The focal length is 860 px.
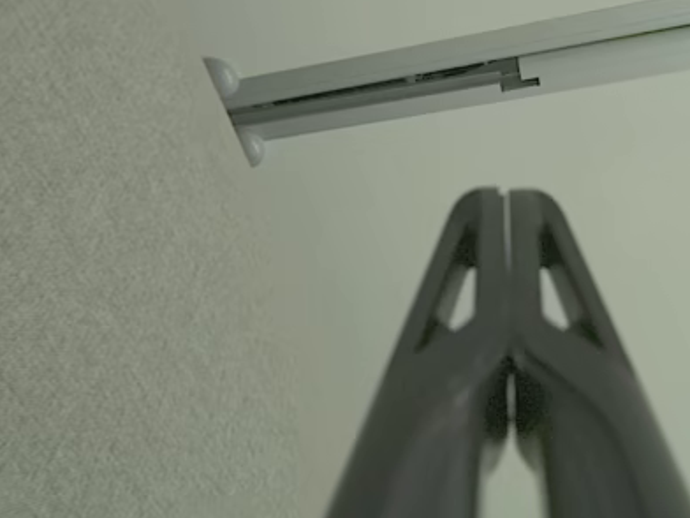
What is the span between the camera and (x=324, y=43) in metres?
0.76

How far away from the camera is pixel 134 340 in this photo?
31.0 centimetres

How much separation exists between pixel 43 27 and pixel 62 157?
0.04 meters

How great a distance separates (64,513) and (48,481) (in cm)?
1.1

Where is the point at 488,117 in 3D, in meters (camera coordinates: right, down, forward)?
(0.129, -0.129, 0.775)

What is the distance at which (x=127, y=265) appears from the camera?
316 millimetres

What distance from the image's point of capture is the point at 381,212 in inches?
33.73

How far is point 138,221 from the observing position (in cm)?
32.6

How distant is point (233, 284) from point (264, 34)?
1.354 feet

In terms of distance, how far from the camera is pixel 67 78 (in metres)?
0.30

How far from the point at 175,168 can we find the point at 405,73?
1.423 ft

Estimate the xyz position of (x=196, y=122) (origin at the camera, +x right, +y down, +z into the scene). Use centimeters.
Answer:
(-6.4, -6.1, 39.5)

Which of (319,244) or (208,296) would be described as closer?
(208,296)

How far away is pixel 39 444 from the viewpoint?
0.850 ft

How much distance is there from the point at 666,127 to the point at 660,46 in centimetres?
8.1

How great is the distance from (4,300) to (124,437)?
6.4 centimetres

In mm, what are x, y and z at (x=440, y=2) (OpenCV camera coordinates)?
(79, -217, 714)

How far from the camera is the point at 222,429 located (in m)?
0.36

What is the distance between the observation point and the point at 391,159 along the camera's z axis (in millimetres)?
817
